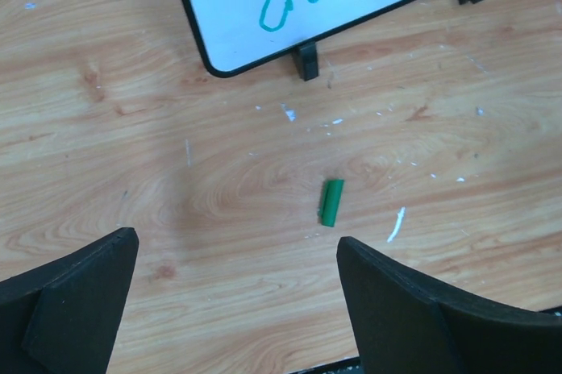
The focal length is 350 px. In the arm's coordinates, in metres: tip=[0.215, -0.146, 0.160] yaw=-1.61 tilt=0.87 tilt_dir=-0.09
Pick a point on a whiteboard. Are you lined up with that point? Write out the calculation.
Whiteboard: pixel (247, 30)
Where the gripper would land, going straight down: (227, 217)
Error right in the picture ~ 0.010 m
Error up in the picture ~ 0.135 m
Picture right, in the arm's axes = (cos(yaw), sin(yaw)) = (cos(-1.61), sin(-1.61)) = (-0.039, -0.999)
Picture up, in the arm's axes = (-sin(yaw), cos(yaw)) = (0.999, -0.039)
Move = error right * picture right + error up * picture up = 0.010 * (-0.039, -0.999) + 0.135 * (0.999, -0.039) = (0.134, -0.015) m
Target = tip + move = (0.215, -0.146) + (0.134, -0.015) = (0.349, -0.161) m
Length of the move = sqrt(0.134**2 + (-0.015)**2) = 0.135 m
Lined up (within 0.02 m)? 0.135 >= 0.02, so no
